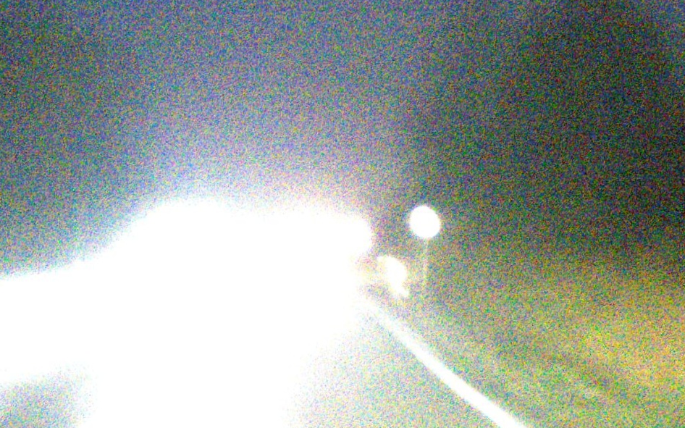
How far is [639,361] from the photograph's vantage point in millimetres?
17649

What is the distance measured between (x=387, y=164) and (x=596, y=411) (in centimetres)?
2464

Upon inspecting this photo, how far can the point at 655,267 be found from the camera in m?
24.3

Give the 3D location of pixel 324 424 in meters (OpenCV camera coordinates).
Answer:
(-0.16, 1.77, 10.29)

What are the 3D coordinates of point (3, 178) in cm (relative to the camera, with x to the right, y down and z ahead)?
(-1247, -124, 4315)

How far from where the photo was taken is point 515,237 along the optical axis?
35.9 m

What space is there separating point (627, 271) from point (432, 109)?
12.3m

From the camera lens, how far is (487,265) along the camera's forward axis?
3601 centimetres

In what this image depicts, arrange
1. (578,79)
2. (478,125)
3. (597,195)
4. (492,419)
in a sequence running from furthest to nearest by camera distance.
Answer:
(578,79) → (478,125) → (597,195) → (492,419)

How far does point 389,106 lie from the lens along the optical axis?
36.0m

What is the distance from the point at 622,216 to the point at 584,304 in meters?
3.54

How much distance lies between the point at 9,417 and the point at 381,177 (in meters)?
26.3

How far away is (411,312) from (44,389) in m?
23.9

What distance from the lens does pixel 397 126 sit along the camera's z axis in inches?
1416

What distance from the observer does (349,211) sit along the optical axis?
36377mm

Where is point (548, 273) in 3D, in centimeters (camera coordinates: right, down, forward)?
(580, 159, 3294)

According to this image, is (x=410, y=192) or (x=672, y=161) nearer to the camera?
(x=672, y=161)

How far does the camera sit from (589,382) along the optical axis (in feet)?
48.8

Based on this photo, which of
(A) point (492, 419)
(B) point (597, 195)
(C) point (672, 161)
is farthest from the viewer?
(B) point (597, 195)

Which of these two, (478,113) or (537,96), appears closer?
(478,113)

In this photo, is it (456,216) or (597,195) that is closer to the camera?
(597,195)

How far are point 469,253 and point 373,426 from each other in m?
25.8

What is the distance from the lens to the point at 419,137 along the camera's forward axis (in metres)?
36.1
